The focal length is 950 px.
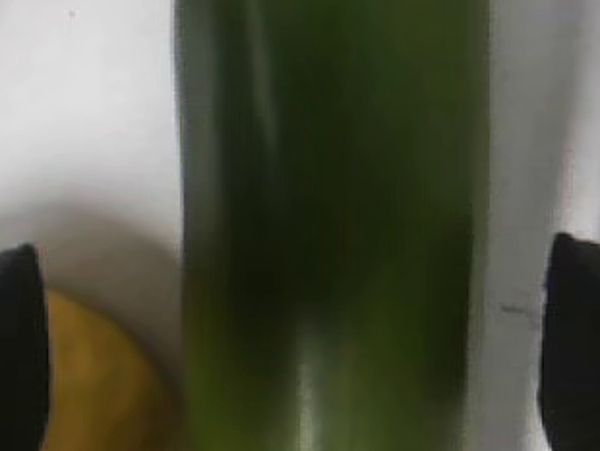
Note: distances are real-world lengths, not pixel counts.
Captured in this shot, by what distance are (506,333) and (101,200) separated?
0.074 meters

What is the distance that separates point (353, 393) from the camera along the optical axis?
0.115 m

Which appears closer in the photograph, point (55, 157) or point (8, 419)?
point (8, 419)

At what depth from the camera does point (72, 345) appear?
15.7cm

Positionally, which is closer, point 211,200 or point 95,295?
point 211,200

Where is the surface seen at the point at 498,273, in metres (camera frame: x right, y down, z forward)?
(0.030, 0.007, 0.145)

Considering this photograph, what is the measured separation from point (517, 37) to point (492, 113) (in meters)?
0.012

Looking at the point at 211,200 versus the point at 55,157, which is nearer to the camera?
the point at 211,200

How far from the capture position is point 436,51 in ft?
0.362

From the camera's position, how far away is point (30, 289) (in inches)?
4.44

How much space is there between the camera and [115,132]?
165 mm

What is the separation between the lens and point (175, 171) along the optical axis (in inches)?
6.38

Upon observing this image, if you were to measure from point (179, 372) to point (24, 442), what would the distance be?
6.4 centimetres

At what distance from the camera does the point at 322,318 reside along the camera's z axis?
0.114m

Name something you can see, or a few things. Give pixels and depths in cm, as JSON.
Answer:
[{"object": "cucumber", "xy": [335, 128], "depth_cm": 10.8}]

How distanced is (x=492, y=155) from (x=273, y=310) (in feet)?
0.141

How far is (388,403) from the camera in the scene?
0.116 meters

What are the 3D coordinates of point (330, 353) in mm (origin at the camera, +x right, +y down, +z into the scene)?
(4, 15, 115)
